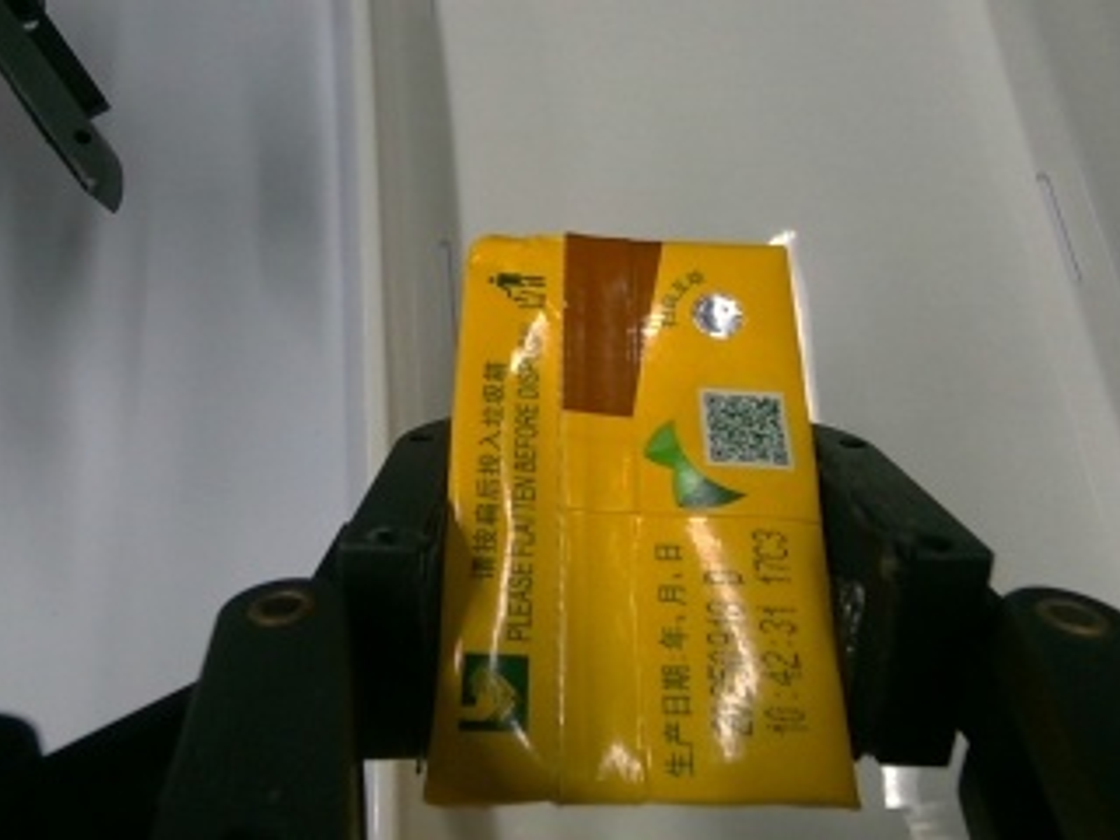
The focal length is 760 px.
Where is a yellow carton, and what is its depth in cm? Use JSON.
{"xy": [642, 687], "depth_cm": 7.5}
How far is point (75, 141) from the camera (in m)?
0.162
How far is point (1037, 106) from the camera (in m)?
0.227
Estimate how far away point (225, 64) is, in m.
0.251
